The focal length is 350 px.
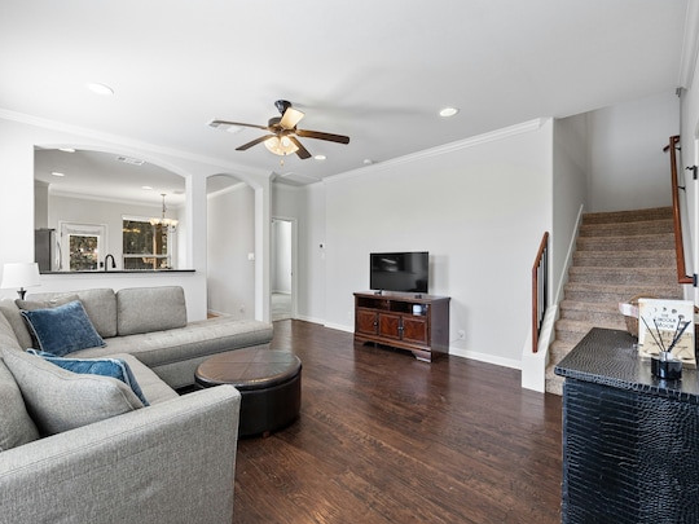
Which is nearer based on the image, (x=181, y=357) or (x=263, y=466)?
(x=263, y=466)

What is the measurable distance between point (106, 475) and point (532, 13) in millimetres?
3039

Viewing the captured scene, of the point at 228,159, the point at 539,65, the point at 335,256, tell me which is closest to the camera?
the point at 539,65

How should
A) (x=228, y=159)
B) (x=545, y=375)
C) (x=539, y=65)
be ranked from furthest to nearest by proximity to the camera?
1. (x=228, y=159)
2. (x=545, y=375)
3. (x=539, y=65)

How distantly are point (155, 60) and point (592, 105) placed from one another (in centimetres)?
386

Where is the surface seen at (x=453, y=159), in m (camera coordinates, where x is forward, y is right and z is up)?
(4.65, 1.33, 1.32)

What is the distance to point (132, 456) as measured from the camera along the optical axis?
1074mm

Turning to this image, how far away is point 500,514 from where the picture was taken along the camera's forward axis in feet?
5.72

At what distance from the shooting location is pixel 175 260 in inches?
365

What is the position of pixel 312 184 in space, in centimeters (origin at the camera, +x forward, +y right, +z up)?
(672, -73, 149)

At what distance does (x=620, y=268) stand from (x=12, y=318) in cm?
566

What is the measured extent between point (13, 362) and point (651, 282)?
5140mm

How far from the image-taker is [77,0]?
6.29 ft

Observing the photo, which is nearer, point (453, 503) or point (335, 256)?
point (453, 503)

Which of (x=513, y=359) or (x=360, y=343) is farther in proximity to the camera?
(x=360, y=343)

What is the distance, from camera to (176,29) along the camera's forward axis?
219cm

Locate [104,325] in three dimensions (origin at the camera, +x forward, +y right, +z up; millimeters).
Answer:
(3070, -2252, -581)

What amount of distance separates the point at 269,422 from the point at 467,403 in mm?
1702

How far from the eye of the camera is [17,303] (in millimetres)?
2634

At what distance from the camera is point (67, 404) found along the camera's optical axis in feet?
3.72

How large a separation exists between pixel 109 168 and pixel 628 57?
6.66m

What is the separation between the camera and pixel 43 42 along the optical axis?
88.8 inches

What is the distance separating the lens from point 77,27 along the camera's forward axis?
2136mm
